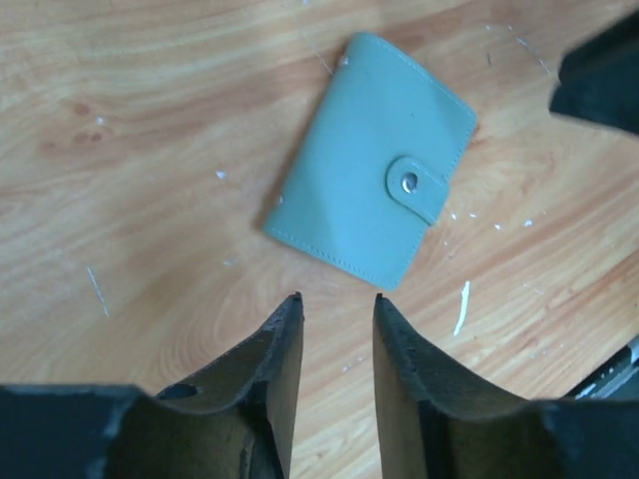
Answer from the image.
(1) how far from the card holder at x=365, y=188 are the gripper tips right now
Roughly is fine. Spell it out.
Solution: seventy-eight millimetres
